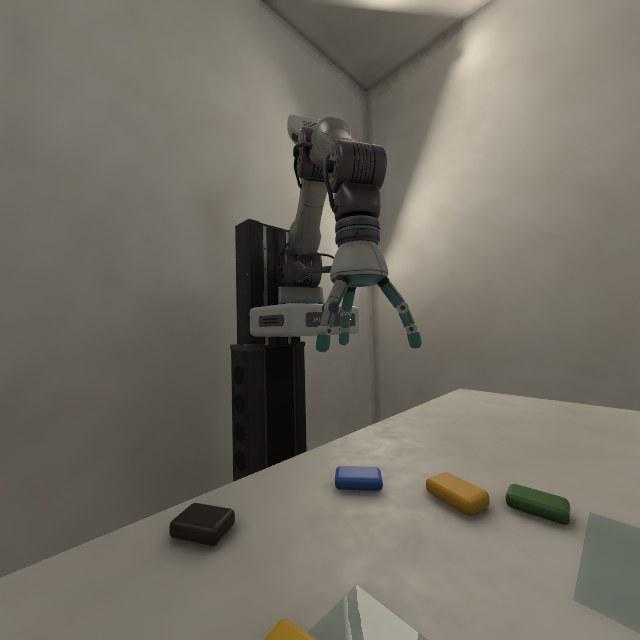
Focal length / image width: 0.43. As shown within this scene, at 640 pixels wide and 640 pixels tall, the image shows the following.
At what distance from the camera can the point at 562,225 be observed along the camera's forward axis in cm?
125.8

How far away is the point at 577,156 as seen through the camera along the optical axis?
122.3cm

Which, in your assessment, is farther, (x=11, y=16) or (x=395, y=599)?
(x=11, y=16)

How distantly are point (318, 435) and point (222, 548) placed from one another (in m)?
1.38

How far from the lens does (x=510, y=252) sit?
1.40 m

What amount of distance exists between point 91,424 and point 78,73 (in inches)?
43.78

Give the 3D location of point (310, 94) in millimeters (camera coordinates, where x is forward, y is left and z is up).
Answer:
(1643, 53, 1262)

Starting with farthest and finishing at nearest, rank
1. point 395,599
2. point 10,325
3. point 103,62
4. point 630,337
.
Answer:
point 630,337
point 103,62
point 10,325
point 395,599

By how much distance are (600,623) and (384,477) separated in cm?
22.3

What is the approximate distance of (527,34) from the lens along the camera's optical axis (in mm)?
1349

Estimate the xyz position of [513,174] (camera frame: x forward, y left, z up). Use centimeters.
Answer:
(138.8, -91.5, 68.8)

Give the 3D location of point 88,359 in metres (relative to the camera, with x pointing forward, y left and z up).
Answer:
(0.923, 0.728, -0.124)

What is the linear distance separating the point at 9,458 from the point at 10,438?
53 mm

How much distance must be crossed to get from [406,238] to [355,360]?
81.1 cm

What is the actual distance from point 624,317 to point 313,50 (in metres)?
2.02

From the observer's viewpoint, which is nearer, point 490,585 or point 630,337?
point 490,585

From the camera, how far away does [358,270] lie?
0.35 metres

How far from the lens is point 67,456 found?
34.66 inches

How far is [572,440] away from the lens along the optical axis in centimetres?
50.3

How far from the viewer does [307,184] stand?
598 millimetres

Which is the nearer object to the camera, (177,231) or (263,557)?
(263,557)

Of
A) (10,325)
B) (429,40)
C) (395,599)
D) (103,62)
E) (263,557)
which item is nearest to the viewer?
(395,599)

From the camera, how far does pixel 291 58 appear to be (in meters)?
1.55
